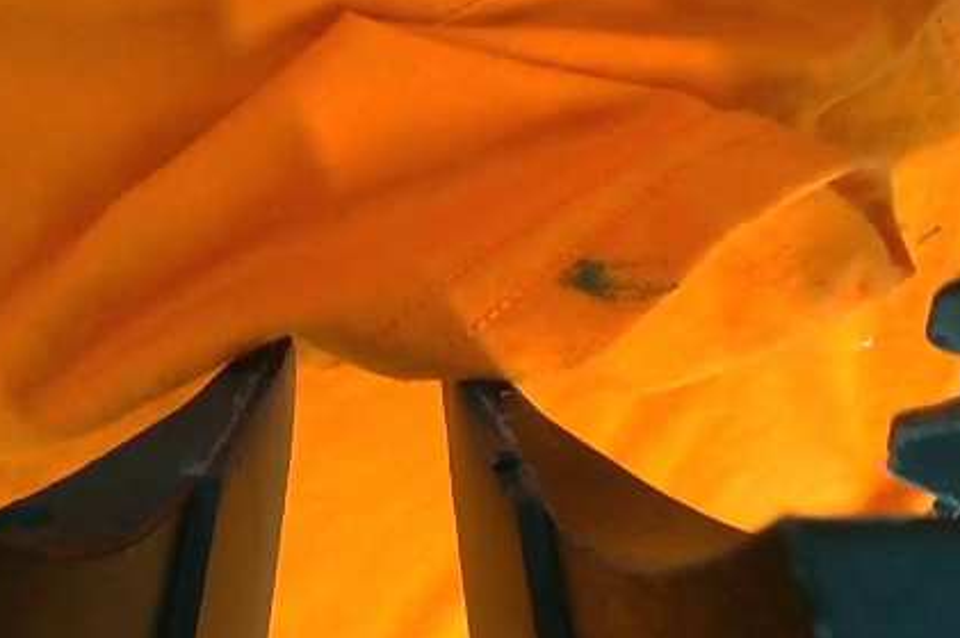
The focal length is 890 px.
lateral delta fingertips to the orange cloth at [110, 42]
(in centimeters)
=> About 3.7 cm left.
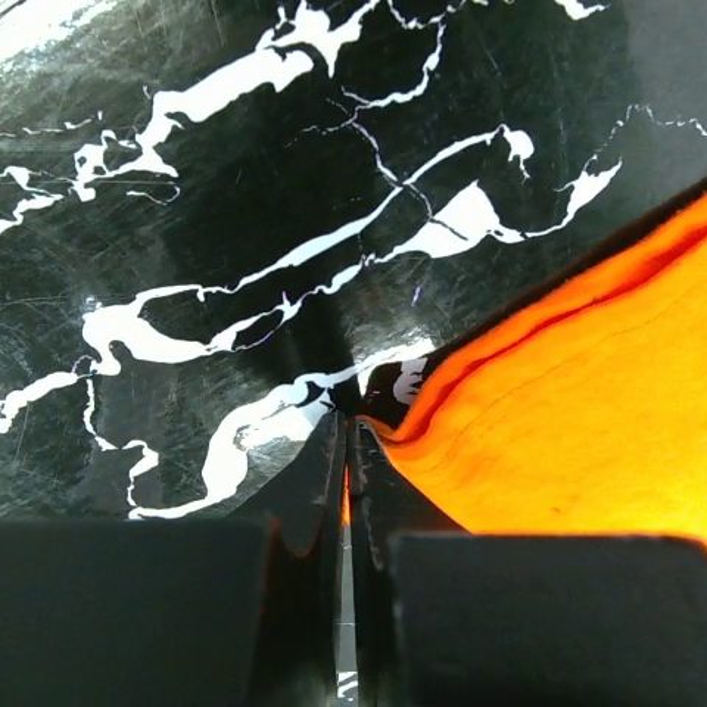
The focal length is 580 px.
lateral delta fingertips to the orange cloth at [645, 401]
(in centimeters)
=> About 8.1 cm right.
